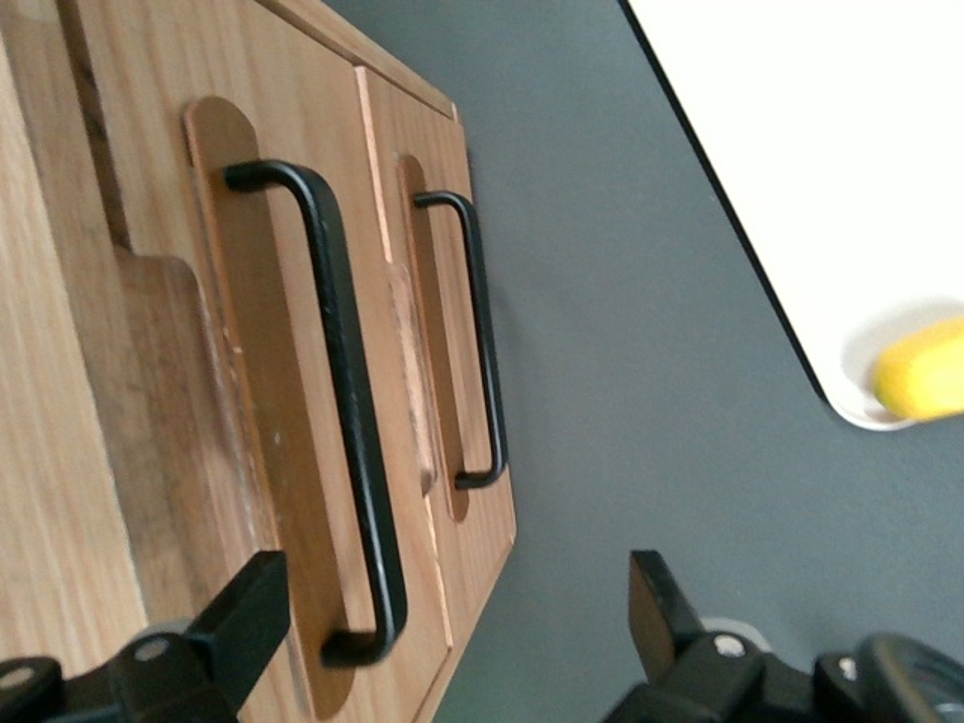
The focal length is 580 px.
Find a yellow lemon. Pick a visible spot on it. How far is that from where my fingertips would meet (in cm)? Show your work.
Where the fingertips would meet: pixel (452, 561), depth ≈ 15.5 cm
Yellow lemon: pixel (919, 372), depth ≈ 34.2 cm
Forward = object depth - fingertip depth = 34.2 - 15.5 = 18.7 cm
Right of the fingertips ≈ 26.6 cm
Down from the fingertips ≈ -4.7 cm
Straight-line distance = √(forward² + right² + down²) = √(18.7² + 26.6² + (-4.7)²) = 32.9 cm
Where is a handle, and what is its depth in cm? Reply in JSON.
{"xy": [350, 648], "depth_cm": 19.9}
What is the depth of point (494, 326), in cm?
45.9
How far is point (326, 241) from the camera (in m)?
0.173
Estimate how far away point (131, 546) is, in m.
0.139
